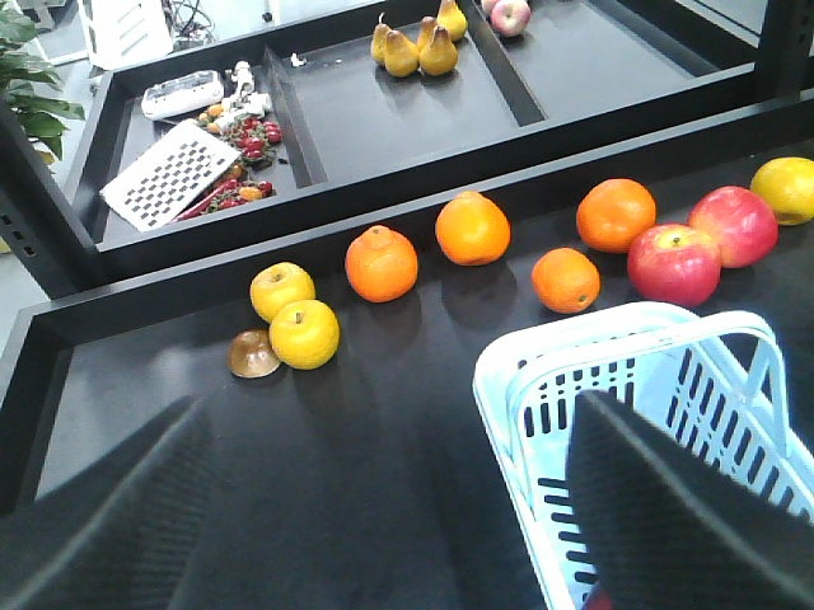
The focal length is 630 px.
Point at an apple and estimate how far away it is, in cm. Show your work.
Pixel: (733, 215)
Endpoints: (710, 192), (763, 256)
Size in pixels = sqrt((763 - 710)^2 + (256 - 192)^2) = 83 px
True size: about 8.8 cm
Depth = focal length * true size / size in pixels = 630 * 8.8 / 83 = 66.8 cm
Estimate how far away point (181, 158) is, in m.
1.10
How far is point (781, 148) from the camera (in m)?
0.88
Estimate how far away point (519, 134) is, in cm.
91.1
